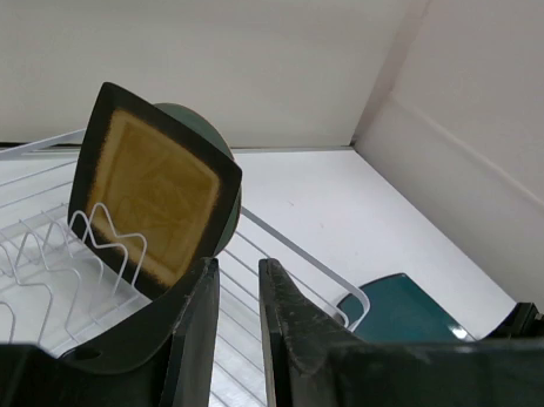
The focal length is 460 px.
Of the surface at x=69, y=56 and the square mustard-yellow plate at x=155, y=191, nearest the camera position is the square mustard-yellow plate at x=155, y=191.
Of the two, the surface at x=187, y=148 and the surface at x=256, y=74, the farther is the surface at x=256, y=74.
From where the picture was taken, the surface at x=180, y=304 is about 10.0 centimeters away.
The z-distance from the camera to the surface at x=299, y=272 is 67.1 centimeters.
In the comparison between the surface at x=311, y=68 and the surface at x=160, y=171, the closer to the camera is the surface at x=160, y=171.
